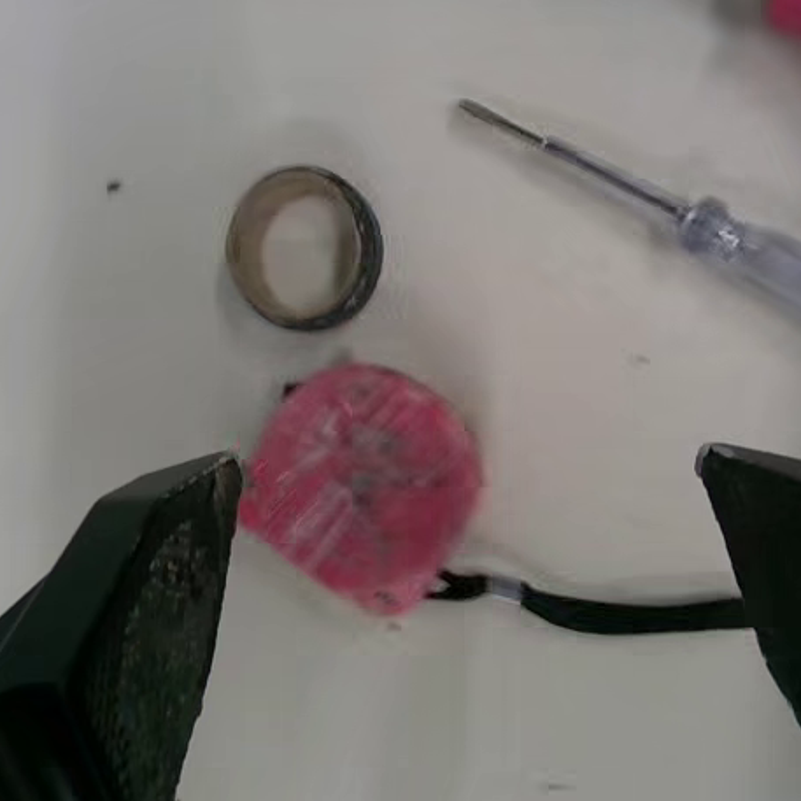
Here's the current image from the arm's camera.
Could you tell me the width of the dark tape roll seen at (290,184) in metres? Use a full sentence.
Answer:
Measured across, the dark tape roll seen at (290,184) comes to 0.041m.
